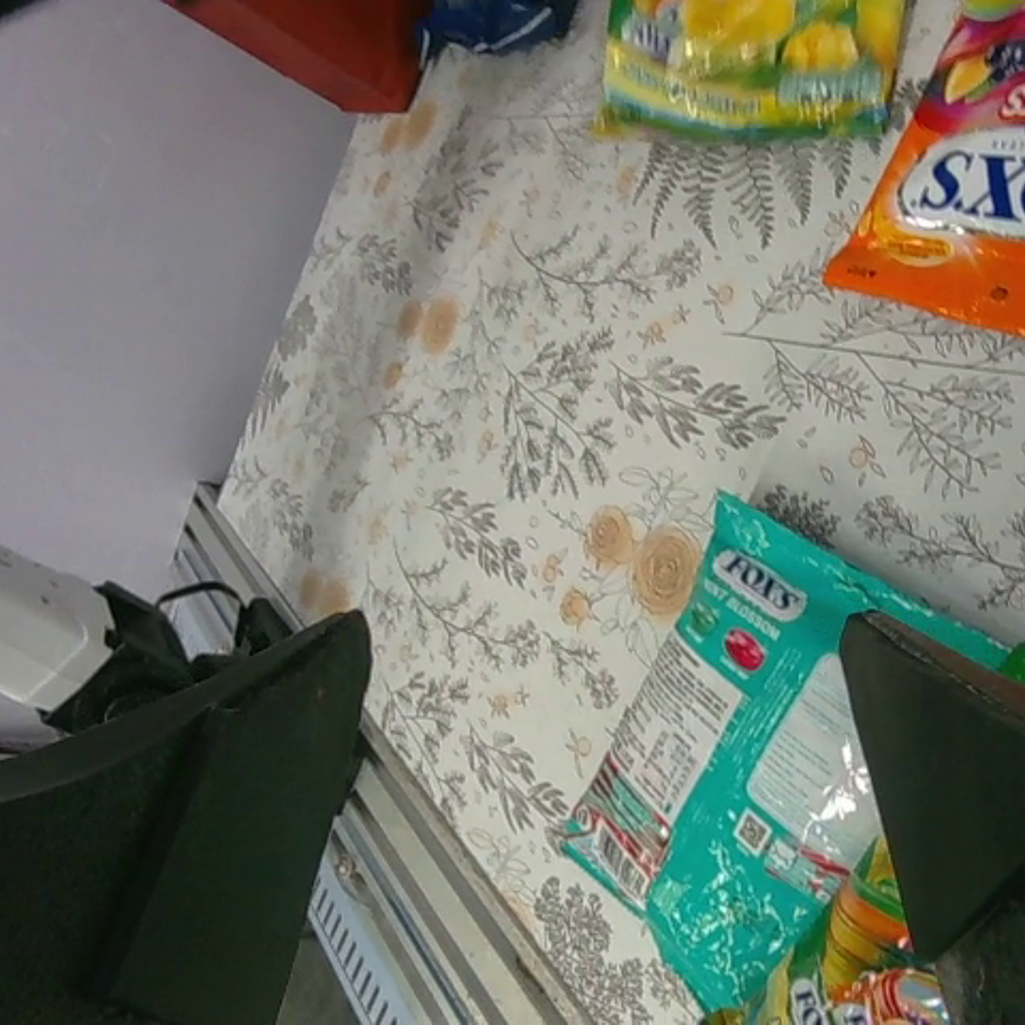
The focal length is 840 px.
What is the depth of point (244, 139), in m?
0.688
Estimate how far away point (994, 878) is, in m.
0.091
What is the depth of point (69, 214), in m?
0.637
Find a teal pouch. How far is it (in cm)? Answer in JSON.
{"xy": [727, 812], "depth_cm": 29.6}
